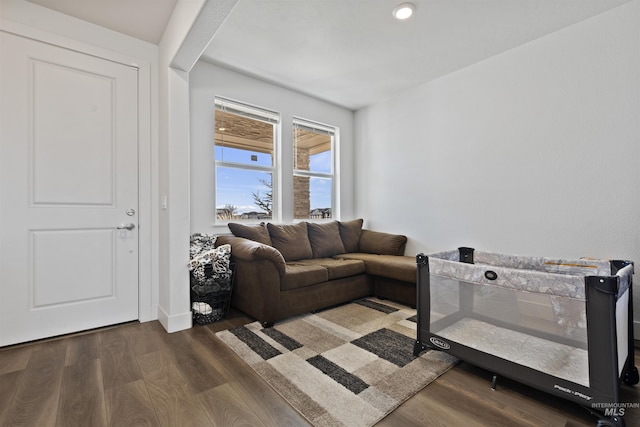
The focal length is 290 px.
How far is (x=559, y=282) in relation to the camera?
4.56 feet

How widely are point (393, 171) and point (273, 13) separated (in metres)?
2.44

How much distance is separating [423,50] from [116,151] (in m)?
3.05

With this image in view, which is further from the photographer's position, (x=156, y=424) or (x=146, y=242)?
(x=146, y=242)

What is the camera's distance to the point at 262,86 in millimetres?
3586

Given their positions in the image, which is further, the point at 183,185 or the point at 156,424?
the point at 183,185

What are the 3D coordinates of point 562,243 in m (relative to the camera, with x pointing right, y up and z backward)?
(2.17, -0.27, -2.58)

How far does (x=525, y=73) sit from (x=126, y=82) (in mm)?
3732

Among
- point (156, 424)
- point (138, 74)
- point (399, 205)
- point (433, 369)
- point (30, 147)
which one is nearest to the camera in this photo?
point (156, 424)

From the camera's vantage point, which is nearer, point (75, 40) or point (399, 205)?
point (75, 40)

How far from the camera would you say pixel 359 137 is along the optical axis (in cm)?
457

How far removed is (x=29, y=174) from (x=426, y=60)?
371 centimetres

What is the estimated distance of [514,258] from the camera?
2.01 meters

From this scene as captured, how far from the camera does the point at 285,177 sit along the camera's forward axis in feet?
12.5

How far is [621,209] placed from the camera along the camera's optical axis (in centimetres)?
227

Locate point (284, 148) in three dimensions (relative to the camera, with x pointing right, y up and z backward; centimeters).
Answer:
(-47, 86, -380)

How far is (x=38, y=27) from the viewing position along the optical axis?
2.19 meters

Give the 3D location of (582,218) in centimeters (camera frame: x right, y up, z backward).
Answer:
(224, -4, -246)

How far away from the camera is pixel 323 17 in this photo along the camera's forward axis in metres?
2.38

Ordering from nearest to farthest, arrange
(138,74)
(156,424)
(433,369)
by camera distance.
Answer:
1. (156,424)
2. (433,369)
3. (138,74)

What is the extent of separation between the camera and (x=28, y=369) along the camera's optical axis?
1.81 meters

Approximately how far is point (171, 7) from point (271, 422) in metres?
2.84

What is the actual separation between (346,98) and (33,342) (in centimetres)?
415
